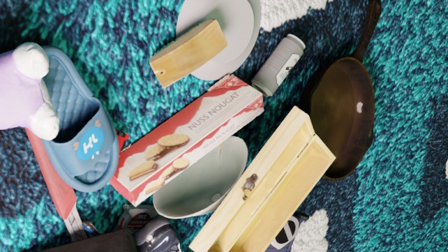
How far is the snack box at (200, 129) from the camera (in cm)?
99.6
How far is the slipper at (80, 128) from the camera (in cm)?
83.6
